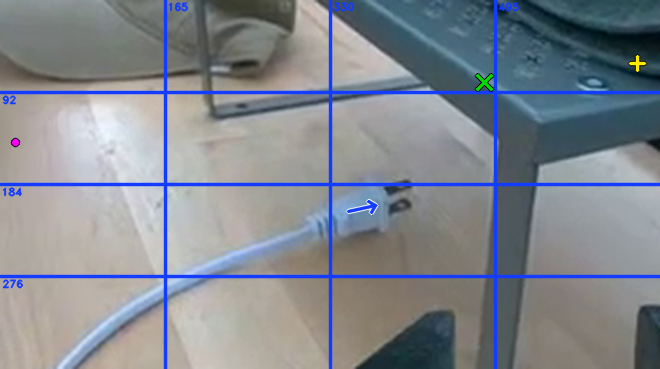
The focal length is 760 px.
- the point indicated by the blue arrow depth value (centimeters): 36
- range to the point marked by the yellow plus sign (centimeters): 19
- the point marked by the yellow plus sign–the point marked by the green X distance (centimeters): 4
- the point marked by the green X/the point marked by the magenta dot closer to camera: point marked by the green X
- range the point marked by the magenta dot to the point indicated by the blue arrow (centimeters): 22
